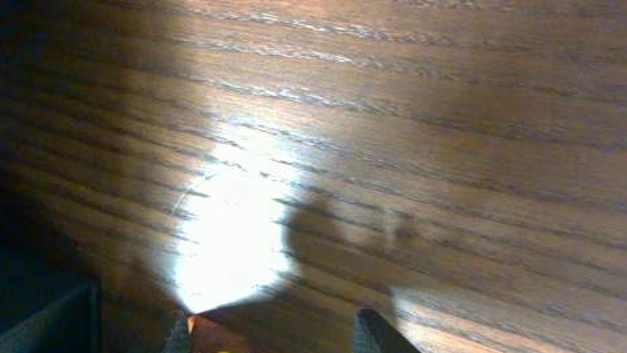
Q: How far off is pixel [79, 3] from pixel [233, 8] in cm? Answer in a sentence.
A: The real-world distance between pixel [233, 8] and pixel [79, 3] is approximately 4.7 cm.
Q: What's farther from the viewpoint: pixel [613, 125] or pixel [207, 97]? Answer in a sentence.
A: Between pixel [613, 125] and pixel [207, 97], the more distant from the lens is pixel [207, 97].
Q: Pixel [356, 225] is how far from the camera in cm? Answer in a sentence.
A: Relative to the camera, pixel [356, 225] sits at a depth of 10.7 cm.
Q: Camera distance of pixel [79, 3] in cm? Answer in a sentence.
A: Seen from the camera, pixel [79, 3] lies at a depth of 11.3 cm.
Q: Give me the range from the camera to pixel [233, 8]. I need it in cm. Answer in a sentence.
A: From the viewpoint of this photo, pixel [233, 8] is 10.2 cm away.
